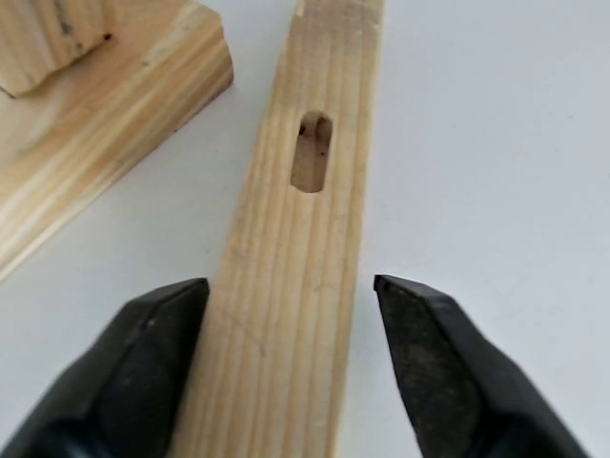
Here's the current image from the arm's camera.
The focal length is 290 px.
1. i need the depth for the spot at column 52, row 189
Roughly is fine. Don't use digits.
Four inches
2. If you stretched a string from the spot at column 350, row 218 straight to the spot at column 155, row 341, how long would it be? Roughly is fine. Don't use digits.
Three inches
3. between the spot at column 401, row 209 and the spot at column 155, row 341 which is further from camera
The spot at column 401, row 209
